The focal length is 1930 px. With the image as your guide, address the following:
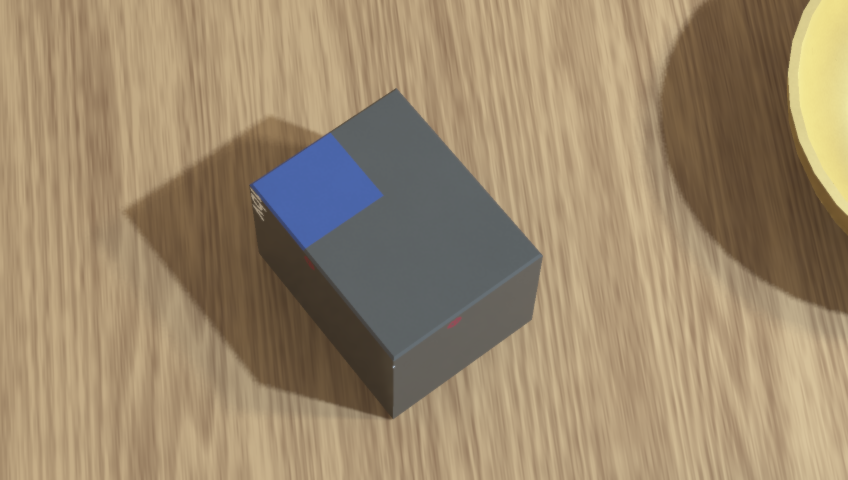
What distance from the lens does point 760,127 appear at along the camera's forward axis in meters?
0.62

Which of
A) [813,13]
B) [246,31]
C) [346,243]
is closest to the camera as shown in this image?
[346,243]

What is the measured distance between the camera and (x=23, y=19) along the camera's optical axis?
2.091 feet

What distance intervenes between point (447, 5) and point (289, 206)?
0.12m

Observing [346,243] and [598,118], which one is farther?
[598,118]

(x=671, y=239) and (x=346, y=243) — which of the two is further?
(x=671, y=239)

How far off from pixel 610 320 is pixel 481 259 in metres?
0.06

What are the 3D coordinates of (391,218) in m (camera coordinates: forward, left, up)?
(0.554, 0.009, 0.006)

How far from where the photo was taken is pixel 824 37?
60.8cm

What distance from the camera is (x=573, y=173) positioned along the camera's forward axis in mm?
616

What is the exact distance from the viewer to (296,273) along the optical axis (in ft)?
1.88

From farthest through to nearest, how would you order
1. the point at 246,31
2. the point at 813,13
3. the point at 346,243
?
the point at 246,31, the point at 813,13, the point at 346,243

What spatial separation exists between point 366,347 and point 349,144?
0.197 ft

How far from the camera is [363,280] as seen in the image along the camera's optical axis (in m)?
0.55

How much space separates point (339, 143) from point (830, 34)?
6.46 inches

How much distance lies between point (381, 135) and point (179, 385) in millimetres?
98

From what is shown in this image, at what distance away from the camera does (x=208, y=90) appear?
2.057ft

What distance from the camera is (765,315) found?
0.60 metres

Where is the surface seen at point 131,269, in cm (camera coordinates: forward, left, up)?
(59.9, 9.1, -0.9)

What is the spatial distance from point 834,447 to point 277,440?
0.17 metres

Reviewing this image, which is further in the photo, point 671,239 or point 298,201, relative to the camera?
point 671,239

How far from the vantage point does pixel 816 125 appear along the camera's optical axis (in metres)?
0.60

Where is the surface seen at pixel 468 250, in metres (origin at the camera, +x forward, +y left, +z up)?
(0.550, -0.013, -0.003)
